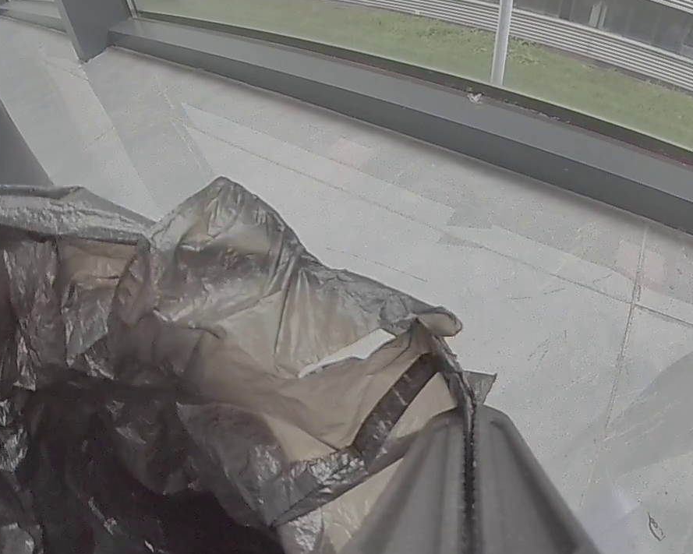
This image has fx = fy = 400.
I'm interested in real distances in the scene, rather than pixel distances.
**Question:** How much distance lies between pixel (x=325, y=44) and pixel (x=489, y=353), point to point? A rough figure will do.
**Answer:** That's roughly 516 mm.

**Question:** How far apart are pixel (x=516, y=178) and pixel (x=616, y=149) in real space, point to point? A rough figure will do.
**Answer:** Roughly 129 mm.

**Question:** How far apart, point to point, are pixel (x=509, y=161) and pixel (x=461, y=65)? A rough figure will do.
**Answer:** Close to 150 mm.

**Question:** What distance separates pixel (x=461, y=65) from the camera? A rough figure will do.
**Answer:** 470 mm or so.

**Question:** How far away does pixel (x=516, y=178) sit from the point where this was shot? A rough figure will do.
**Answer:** 447 mm or so.

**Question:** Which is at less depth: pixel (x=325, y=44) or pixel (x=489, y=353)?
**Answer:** Going with pixel (x=489, y=353).

